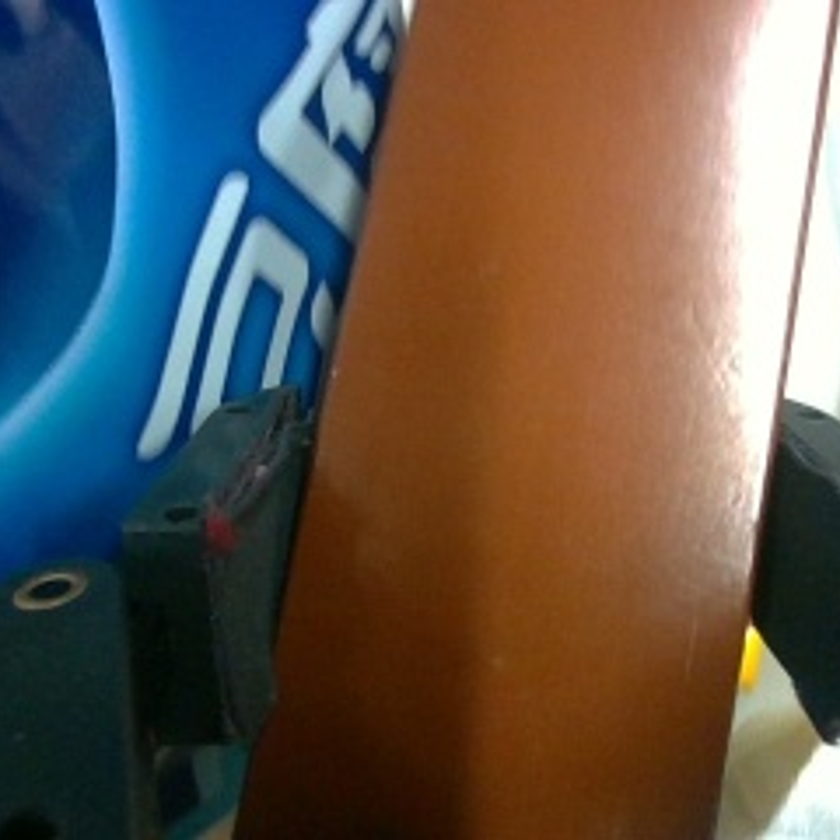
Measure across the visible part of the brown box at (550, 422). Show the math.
Physical span ≈ 5.0 cm
Opposite edges: (325, 387), (768, 457)
Span in pixels = √((768 - 325)² + (457 - 387)²) = 448 px
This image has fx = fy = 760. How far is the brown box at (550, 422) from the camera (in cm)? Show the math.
Depth = focal length × physical span / span in pixels = 760 × 5.0 / 448 = 8.5 cm
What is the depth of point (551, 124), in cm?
8.8
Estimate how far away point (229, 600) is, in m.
0.069
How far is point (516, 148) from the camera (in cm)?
8.9
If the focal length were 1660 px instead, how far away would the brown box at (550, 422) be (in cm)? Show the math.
Depth = focal length × physical span / span in pixels = 1660 × 5.0 / 448 = 18.5 cm
